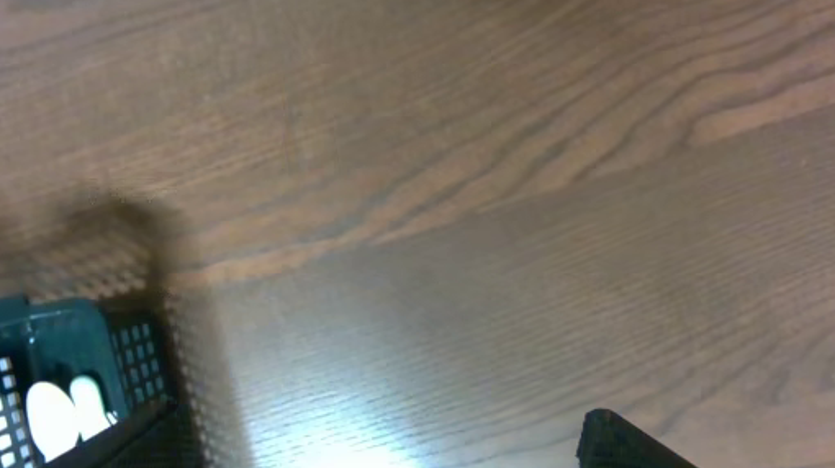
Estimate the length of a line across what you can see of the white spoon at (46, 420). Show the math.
Actual size ≈ 3.1 cm
Endpoints: (30, 424), (75, 415)
Apparent size = √((75 − 30)² + (424 − 415)²) = 46 px
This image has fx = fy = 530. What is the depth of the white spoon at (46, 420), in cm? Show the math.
Depth = focal length × actual size ÷ apparent size = 530 × 3.1 ÷ 46 = 35.7 cm
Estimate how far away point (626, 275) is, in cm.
35.6
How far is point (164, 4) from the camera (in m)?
0.376
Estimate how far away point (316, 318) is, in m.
0.372
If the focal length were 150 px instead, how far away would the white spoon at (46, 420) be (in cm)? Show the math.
Depth = focal length × actual size ÷ apparent size = 150 × 3.1 ÷ 46 = 10.1 cm
